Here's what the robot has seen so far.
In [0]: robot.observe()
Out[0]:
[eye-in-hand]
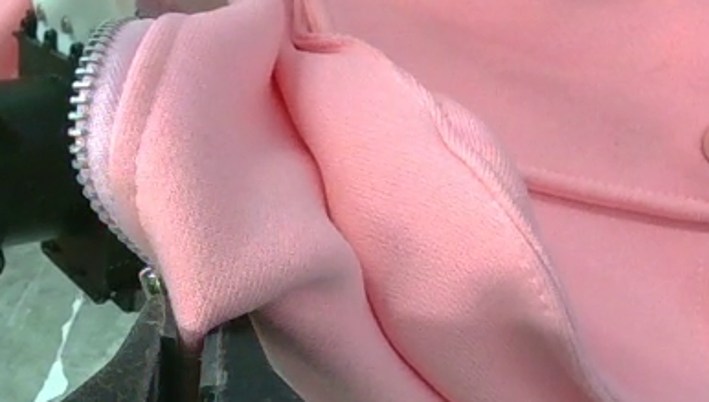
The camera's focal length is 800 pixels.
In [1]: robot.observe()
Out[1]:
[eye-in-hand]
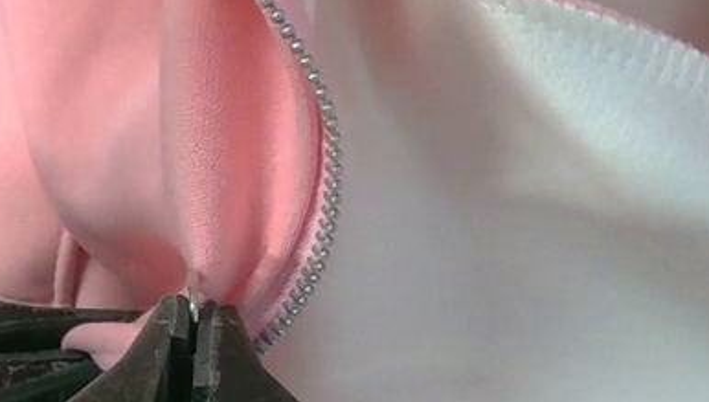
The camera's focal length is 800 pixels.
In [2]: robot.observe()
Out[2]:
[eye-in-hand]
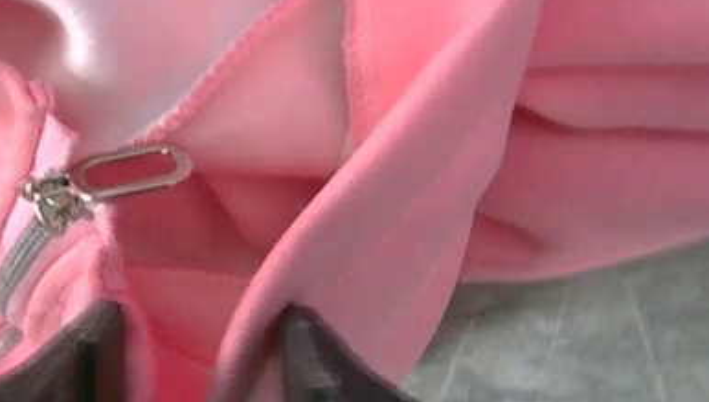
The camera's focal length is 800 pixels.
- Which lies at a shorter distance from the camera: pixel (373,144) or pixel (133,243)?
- Pixel (373,144).
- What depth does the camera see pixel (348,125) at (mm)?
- Approximately 161 mm.
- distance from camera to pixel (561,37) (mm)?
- Approximately 167 mm.
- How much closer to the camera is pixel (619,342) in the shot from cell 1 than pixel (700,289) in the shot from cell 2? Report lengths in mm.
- 32 mm.
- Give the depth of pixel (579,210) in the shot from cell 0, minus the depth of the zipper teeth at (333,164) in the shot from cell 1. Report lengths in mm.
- 116 mm.
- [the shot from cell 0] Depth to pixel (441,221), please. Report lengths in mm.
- Approximately 145 mm.
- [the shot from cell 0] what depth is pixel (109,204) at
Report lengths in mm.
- Approximately 137 mm.
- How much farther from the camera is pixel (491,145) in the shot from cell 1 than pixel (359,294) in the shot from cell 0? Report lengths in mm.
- 25 mm.
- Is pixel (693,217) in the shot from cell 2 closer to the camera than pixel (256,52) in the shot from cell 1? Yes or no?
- No.
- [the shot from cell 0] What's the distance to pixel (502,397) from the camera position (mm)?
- Approximately 149 mm.
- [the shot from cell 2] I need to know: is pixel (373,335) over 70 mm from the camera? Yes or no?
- Yes.
